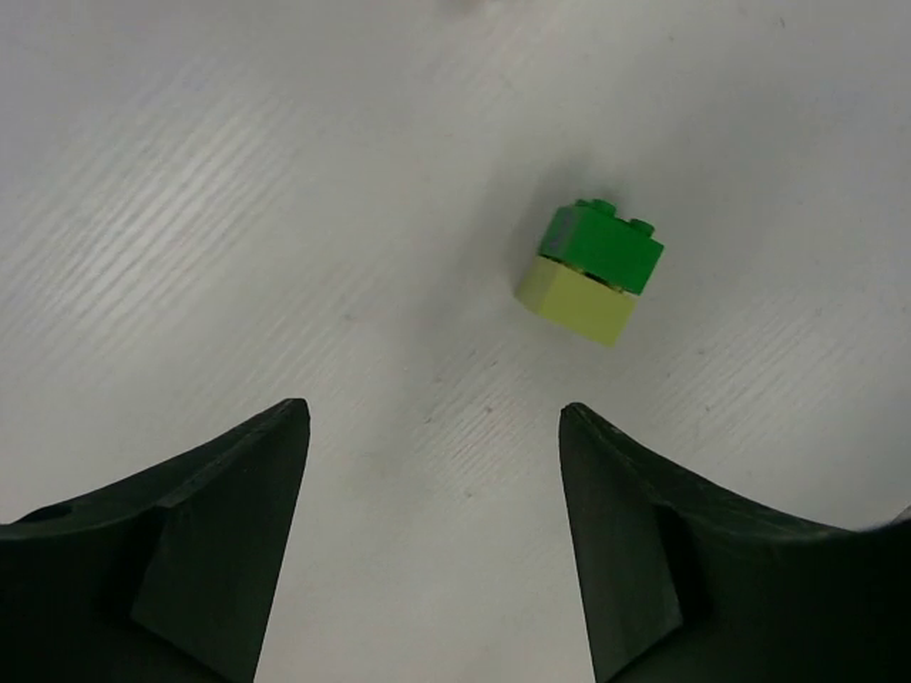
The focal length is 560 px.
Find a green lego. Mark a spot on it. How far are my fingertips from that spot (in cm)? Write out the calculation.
Where the fingertips would meet: pixel (429, 413), depth ≈ 14.9 cm
Green lego: pixel (587, 238), depth ≈ 18.4 cm
Ahead = object depth - fingertip depth = 18.4 - 14.9 = 3.5 cm
Right of the fingertips ≈ 5.1 cm
Down from the fingertips ≈ -5.4 cm
Distance = √(ahead² + right² + down²) = √(3.5² + 5.1² + (-5.4)²) = 8.2 cm
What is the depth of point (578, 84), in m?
0.199
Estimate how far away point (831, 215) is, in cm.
22.4
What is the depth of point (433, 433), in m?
0.228
